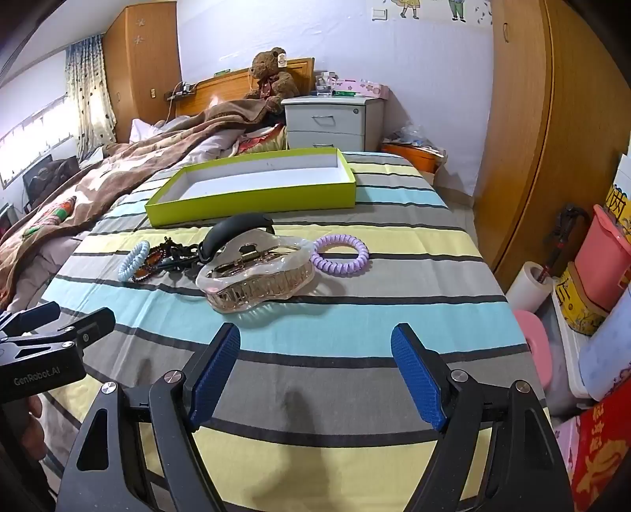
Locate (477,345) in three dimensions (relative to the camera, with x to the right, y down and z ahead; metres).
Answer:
(0.119, 0.059, 0.141)

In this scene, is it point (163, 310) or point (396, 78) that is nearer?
point (163, 310)

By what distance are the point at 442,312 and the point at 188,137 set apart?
1.203 metres

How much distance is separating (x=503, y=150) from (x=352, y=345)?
1013mm

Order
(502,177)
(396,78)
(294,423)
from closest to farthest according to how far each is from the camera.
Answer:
1. (294,423)
2. (502,177)
3. (396,78)

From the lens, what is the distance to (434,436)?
0.101m

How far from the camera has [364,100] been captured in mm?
838

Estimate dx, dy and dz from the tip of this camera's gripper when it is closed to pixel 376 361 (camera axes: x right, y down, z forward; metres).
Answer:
(0.039, 0.026, 0.014)

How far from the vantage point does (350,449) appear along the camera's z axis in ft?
0.336

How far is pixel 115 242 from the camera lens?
0.265 metres

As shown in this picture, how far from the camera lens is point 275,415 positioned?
0.120 metres

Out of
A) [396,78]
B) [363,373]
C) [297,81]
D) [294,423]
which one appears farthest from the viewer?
[297,81]

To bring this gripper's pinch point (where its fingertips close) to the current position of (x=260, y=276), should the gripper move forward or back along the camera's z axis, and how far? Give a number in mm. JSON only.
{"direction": "forward", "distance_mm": 36}

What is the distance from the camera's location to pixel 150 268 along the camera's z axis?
21.0 centimetres

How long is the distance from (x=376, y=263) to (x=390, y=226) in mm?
63

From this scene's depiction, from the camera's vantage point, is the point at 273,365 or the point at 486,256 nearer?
the point at 273,365

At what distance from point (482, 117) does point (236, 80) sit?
167.3 centimetres

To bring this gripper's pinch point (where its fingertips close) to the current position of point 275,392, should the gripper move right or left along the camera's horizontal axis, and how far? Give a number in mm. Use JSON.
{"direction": "left", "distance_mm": 25}

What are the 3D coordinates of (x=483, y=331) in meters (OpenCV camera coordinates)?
(0.131, 0.052, 0.149)

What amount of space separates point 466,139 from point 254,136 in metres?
1.163

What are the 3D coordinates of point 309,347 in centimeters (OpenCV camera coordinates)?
(-0.3, 5.5, 15.4)

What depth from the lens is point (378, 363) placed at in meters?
0.142

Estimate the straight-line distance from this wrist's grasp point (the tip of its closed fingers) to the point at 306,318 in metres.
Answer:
0.043

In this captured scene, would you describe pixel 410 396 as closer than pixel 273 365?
Yes

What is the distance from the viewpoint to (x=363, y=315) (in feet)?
0.562

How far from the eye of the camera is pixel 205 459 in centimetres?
9.5

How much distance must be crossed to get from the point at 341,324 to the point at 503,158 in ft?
3.224
